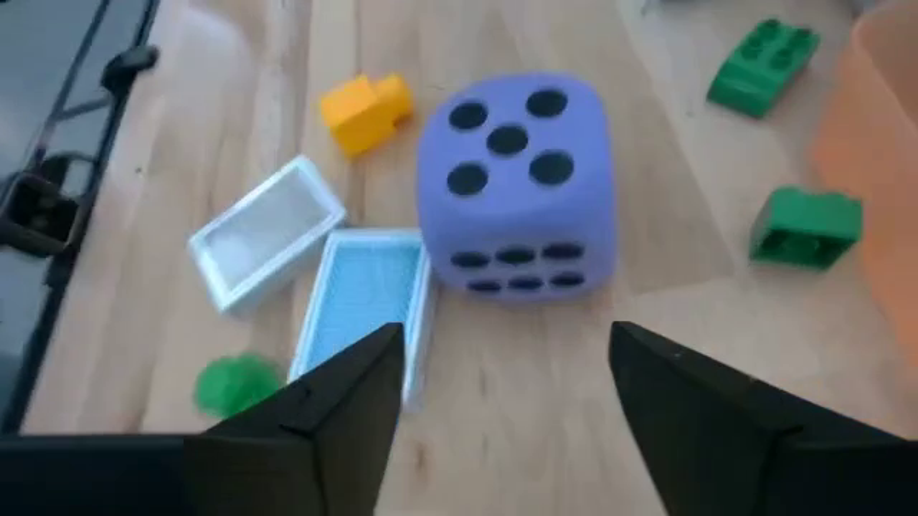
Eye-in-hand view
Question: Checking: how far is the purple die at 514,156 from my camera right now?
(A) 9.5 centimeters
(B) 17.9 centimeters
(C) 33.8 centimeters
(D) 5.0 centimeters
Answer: B

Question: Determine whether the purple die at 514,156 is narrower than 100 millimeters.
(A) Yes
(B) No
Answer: A

